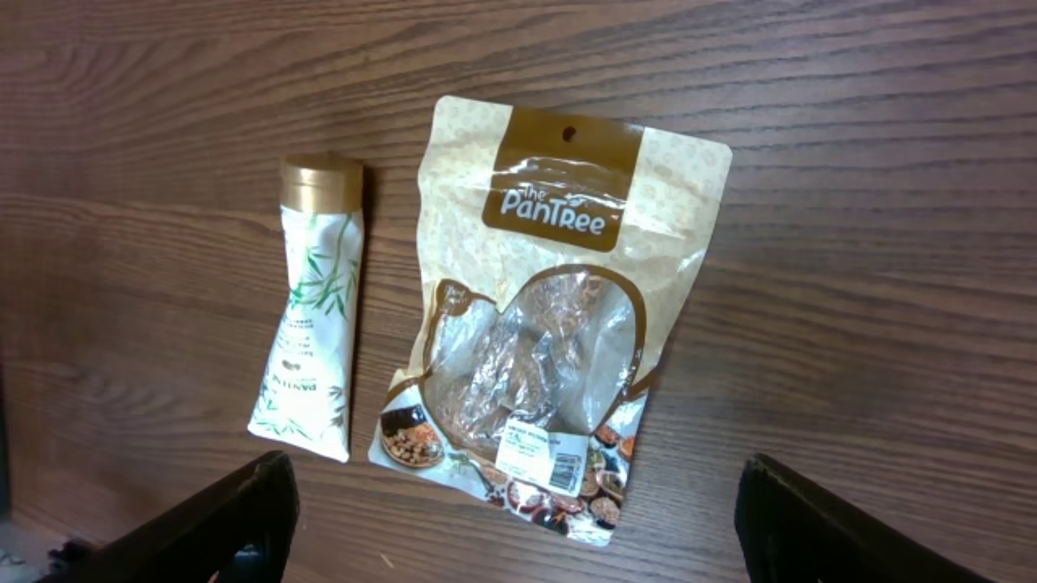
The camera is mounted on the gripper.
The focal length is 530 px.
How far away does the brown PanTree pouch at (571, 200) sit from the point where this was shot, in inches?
Approx. 10.5 in
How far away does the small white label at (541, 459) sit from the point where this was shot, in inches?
Approx. 11.5 in
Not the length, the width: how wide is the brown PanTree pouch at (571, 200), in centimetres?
Approx. 14.0 cm
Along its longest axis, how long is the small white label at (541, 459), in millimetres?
Approx. 48 mm
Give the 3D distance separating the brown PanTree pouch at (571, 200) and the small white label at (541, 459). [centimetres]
Approx. 14.2 cm
